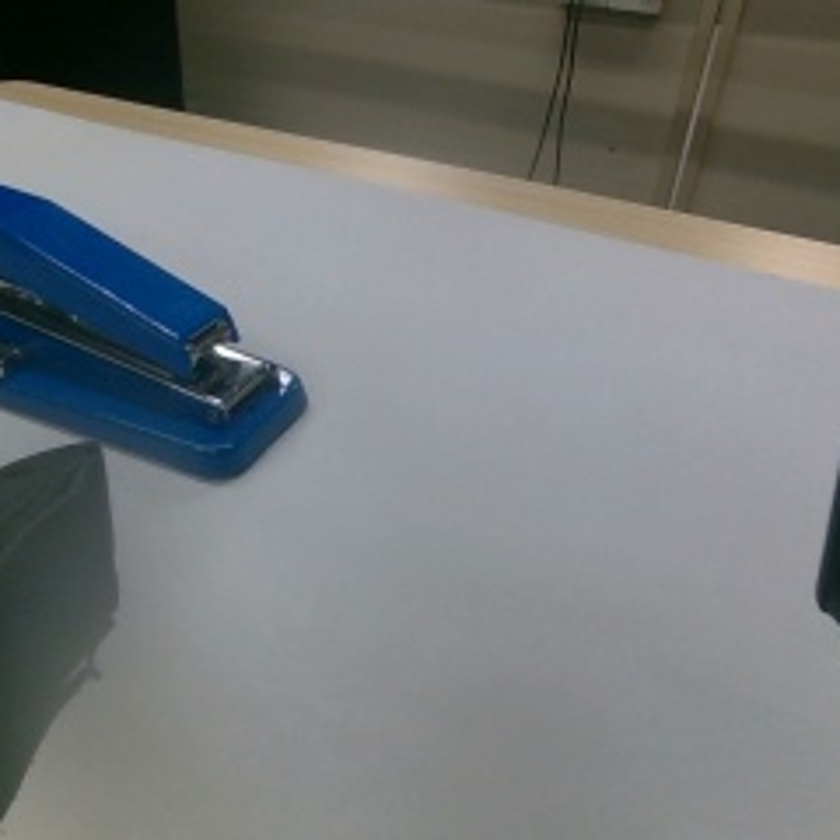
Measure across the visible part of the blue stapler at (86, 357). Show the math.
Actual span ≈ 5.8 cm
Edge pixels: (59, 425), (129, 250)
Span in pixels = √((129 - 59)² + (425 - 250)²) = 188 px
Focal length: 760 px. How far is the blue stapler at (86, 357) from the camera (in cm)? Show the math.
Distance = focal length × actual span / span in pixels = 760 × 5.8 / 188 = 23.4 cm
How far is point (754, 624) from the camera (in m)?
0.19
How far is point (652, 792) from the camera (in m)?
0.15
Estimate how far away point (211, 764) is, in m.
0.16
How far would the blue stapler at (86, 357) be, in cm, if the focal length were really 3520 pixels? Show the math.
Distance = focal length × actual span / span in pixels = 3520 × 5.8 / 188 = 108.6 cm
